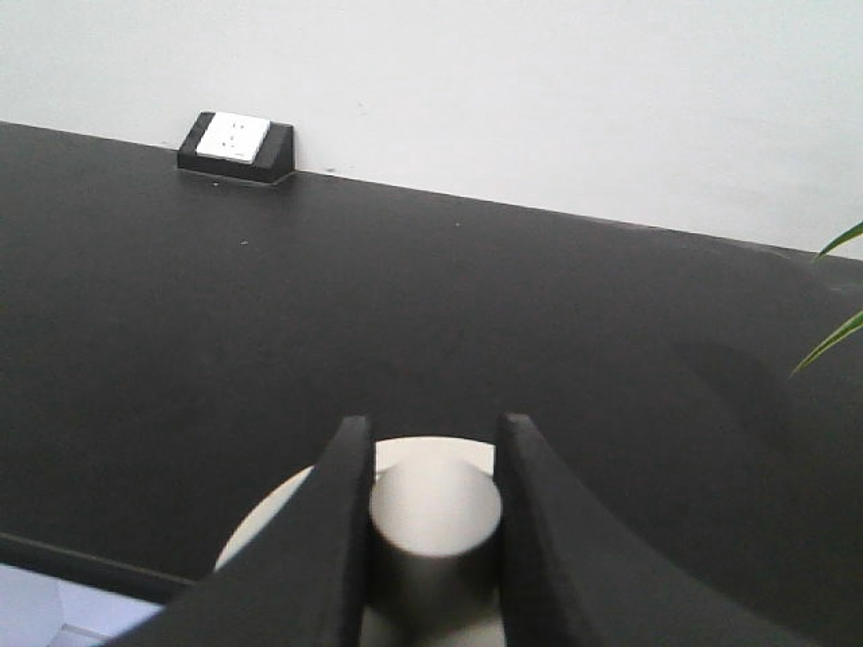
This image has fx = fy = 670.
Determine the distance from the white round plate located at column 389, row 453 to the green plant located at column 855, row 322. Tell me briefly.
Just about 451mm.
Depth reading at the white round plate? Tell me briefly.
307mm.
